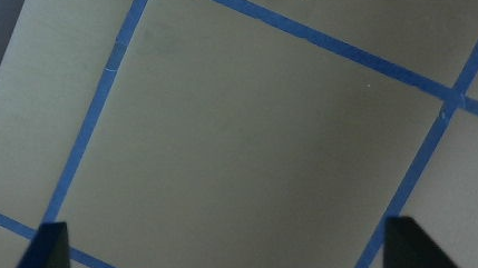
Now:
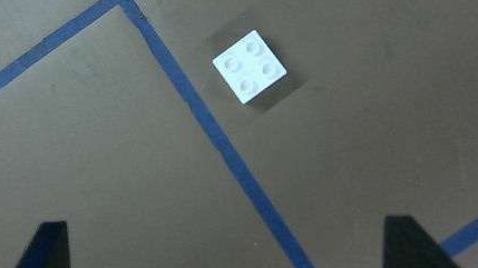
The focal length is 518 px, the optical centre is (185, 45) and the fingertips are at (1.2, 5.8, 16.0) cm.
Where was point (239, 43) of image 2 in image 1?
out of view
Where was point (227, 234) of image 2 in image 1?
[344, 90]
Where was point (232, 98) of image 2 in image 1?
out of view
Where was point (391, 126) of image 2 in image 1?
out of view
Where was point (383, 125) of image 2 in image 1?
out of view
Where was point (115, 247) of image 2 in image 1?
[267, 149]
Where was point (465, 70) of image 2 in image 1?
out of view
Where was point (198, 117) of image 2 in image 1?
[273, 23]
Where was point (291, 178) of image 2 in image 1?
[367, 24]
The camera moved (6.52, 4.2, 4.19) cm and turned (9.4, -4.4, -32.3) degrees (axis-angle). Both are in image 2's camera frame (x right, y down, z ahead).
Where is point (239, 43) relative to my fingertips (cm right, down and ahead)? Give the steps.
Same point in image 1: out of view, so can't triangulate
Depth by eye: about 30.6 cm
Right of the camera = (x - centre x) * depth / focal length = (239 - 185) * 30.6 / 518 = 3.2 cm
Down from the camera = (y - centre y) * depth / focal length = (43 - 45) * 30.6 / 518 = -0.1 cm
Offset = (right, down, depth) - fingertips = (3.2, -0.1, 30.6) - (1.2, 5.8, 16.0) = (2.0, -5.9, 14.6) cm
Between the fingers? no
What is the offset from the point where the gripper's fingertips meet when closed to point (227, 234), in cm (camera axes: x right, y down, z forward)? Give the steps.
Same point in image 1: (344, 90)
Lens distortion: small
Without the rotation = (344, 90) rotated by (-9.4, 4.4, 32.3) degrees = (317, 271)
Parallax in x = 317 - 227 = 90 px
Pixels from centre = 317 - 185 = 132 px
Depth = (focal length * move right - pixels from centre * move ahead) / parallax = (518 * 6.52 - 132 * 4.19) / 90 = (3377.36 - 553.08) / 90 = 2824.28 / 90 = 31.4 cm
Right of the camera = (x - centre x) * depth / focal length = (227 - 185) * 31.4 / 518 = 2.5 cm
Down from the camera = (y - centre y) * depth / focal length = (234 - 45) * 31.4 / 518 = 11.5 cm
Offset = (right, down, depth) - fingertips = (2.5, 11.5, 31.4) - (1.2, 5.8, 16.0) = (1.3, 5.7, 15.4) cm
Between the fingers? no
